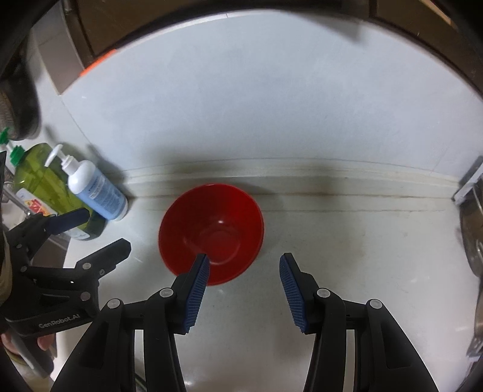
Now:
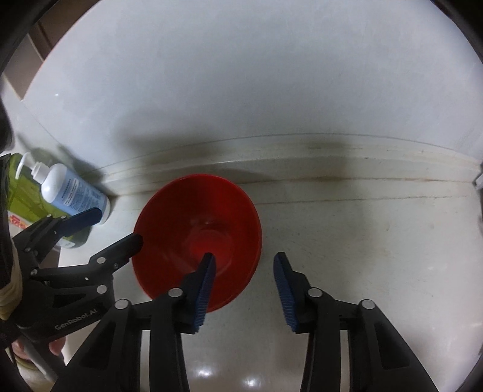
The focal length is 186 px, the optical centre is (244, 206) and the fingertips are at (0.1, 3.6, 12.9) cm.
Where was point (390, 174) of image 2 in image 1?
[368, 191]
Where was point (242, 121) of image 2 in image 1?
[253, 147]
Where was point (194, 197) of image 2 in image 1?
[212, 201]
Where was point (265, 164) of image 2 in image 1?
[267, 180]
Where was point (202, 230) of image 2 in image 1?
[214, 227]
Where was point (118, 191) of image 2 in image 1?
[137, 192]
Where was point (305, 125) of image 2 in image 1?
[299, 152]
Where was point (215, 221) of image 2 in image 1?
[226, 220]
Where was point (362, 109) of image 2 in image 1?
[342, 141]
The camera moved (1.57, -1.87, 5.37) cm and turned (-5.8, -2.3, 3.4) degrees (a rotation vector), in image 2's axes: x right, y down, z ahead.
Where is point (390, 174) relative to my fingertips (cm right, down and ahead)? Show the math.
In image 1: (368, 191)
Lens distortion: too large to triangulate
Depth by eye ≈ 18.3 cm
Right of the camera ≈ 18.9 cm
Down from the camera ≈ -4.2 cm
Offset = (right, down, depth) - fingertips = (18.9, -4.2, 18.3) - (0.1, 3.6, 12.9) = (18.8, -7.8, 5.4) cm
Is that point where the fingertips would close? no
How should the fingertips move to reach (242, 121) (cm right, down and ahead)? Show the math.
In image 1: (253, 147)
Lens distortion: small
With the camera's turn undone = (253, 147) rotated by (5.8, 2.3, -3.4) degrees = (257, 125)
Disparity in x = 257 - 242 = 15 px
Pixels from centre = 257 - 244 = 13 px
Depth = (focal length · move right - pixels from centre · move ahead) / disparity = (186 · 1.57 - 13 · 5.37) / 15 = (292.02 - 69.81) / 15 = 222.21 / 15 = 14.8 cm
Right of the camera ≈ -0.1 cm
Down from the camera ≈ -7.3 cm
Offset = (right, down, depth) - fingertips = (-0.1, -7.3, 14.8) - (0.1, 3.6, 12.9) = (-0.2, -10.9, 1.9) cm
Is that point where the fingertips would close? no
